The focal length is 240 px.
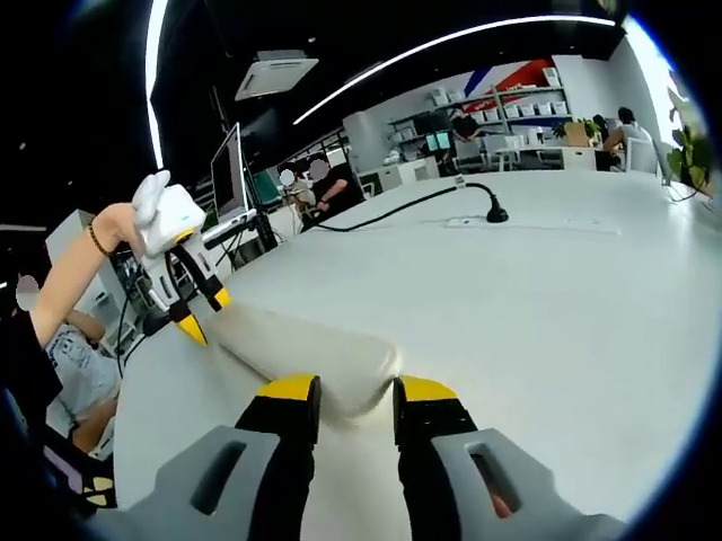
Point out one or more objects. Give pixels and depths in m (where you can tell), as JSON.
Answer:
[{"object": "flat outlet strip", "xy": [531, 224], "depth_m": 0.277}, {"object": "plug", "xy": [492, 211], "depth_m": 0.319}, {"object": "broad white table", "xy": [542, 304], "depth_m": 0.150}, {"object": "monitor", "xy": [227, 175], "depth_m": 0.586}, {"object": "black cable", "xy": [408, 204]}]

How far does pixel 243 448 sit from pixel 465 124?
469.1 cm

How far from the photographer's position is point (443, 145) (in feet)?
10.61

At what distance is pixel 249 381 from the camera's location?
0.18m

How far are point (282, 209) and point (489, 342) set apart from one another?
78.71 inches

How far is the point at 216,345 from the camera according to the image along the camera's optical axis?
251 mm

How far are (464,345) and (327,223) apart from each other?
23.39 inches

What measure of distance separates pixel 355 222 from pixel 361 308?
1.266ft

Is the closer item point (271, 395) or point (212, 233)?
point (271, 395)

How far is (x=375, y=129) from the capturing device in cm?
469.4

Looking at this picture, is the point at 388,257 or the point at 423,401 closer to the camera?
the point at 423,401

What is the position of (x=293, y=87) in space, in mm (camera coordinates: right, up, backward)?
(-1009, 2874, -2831)

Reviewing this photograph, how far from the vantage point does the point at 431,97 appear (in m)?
3.77

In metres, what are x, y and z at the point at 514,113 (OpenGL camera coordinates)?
(2.775, 2.775, -2.831)

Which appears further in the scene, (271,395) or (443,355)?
(443,355)

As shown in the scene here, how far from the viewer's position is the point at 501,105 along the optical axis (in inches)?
115.53

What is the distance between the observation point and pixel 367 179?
11.627ft

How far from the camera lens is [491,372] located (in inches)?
4.81
